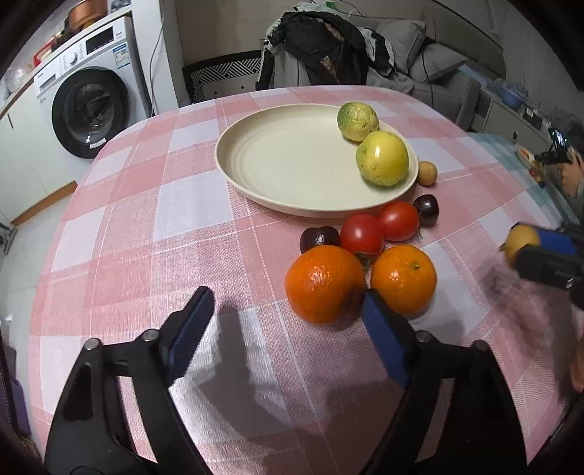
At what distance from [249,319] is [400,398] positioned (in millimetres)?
104

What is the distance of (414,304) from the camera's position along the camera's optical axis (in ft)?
0.34

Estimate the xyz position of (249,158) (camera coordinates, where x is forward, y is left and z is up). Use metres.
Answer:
(0.223, 0.038, 0.073)

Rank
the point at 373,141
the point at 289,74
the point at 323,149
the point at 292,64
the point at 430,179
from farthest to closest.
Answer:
the point at 289,74 > the point at 292,64 > the point at 323,149 > the point at 430,179 > the point at 373,141

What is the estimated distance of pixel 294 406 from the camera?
92 mm

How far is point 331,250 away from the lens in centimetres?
11.1

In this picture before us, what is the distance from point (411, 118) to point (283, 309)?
0.38 m

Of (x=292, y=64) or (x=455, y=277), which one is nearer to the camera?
(x=455, y=277)

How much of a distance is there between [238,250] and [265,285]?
34mm

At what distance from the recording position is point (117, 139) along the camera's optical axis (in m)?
0.32

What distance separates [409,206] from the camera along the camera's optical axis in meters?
0.14

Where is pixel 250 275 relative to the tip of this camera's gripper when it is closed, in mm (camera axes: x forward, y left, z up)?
(14, 23, 4)

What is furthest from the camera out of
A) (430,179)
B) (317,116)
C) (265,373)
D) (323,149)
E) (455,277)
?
(317,116)

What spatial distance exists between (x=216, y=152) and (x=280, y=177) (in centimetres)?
6.4

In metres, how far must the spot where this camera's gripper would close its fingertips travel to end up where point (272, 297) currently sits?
0.01

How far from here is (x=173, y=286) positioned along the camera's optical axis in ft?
0.46

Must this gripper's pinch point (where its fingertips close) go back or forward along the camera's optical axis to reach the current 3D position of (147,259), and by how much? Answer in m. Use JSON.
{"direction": "forward", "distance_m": 0.022}

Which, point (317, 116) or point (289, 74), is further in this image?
point (289, 74)

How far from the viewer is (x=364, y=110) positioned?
208 millimetres

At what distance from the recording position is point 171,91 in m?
0.80

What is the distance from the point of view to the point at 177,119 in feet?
1.09

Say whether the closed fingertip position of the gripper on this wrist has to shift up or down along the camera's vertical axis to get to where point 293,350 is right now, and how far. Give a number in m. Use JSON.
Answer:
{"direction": "down", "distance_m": 0.033}

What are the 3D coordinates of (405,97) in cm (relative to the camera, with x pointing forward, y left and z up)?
(40.5, -28.0, 30.7)

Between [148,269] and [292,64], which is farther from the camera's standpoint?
[292,64]

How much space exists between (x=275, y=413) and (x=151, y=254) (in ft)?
0.48

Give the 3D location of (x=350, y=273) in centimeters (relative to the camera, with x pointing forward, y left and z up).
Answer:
(10.4, -3.1, -2.1)

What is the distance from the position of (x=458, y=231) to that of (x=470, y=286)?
5.6 cm
